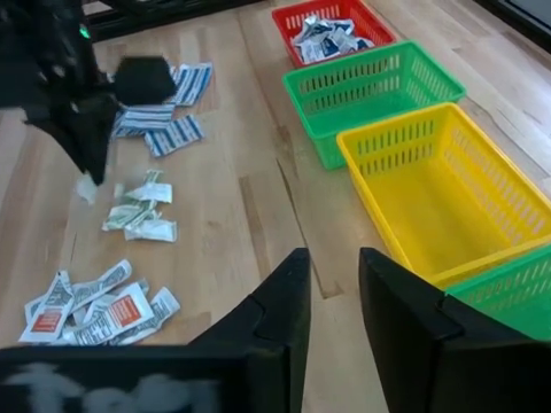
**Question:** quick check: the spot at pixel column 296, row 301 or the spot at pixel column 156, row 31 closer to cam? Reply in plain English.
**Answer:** That would be the spot at pixel column 296, row 301.

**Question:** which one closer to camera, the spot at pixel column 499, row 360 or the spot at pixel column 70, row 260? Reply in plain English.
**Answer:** The closer one is the spot at pixel column 499, row 360.

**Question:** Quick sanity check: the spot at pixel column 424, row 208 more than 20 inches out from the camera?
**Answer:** No

